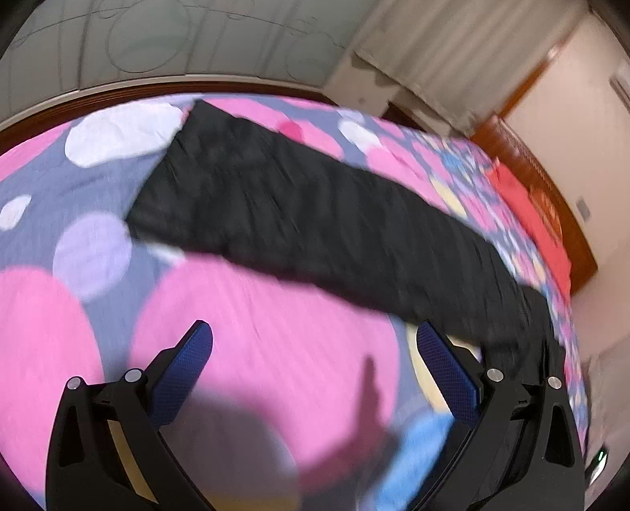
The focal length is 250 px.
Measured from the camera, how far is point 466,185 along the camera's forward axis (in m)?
0.606

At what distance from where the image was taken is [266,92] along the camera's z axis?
5.716 feet

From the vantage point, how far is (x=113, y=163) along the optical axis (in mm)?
125

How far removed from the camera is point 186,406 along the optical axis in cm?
8.4

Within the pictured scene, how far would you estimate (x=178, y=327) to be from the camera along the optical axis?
0.333 feet

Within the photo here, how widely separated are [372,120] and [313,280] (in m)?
0.423

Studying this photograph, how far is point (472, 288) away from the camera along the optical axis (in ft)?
0.692

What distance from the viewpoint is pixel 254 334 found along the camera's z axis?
119 mm

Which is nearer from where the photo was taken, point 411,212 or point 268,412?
point 268,412

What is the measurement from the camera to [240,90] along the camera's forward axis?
158.5 centimetres

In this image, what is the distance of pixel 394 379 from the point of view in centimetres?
14.1

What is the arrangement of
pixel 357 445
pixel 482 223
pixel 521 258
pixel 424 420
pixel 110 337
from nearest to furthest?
pixel 110 337 → pixel 357 445 → pixel 424 420 → pixel 482 223 → pixel 521 258

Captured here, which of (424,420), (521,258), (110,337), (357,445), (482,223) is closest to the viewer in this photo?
(110,337)

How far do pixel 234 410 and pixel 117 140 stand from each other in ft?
0.675

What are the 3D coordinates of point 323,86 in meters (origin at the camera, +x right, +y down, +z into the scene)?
(0.084, -1.705, 2.068)

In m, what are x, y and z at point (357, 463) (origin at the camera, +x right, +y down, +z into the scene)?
(0.023, 0.114, 0.099)

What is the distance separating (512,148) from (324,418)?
77.44 inches

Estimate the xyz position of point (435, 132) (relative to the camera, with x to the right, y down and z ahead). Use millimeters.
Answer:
(929, -944, 1564)

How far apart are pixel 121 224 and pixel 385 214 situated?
19.4 cm

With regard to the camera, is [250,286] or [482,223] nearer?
[250,286]

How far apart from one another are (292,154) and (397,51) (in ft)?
7.016

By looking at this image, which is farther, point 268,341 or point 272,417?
point 268,341

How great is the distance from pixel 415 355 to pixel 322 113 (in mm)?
327
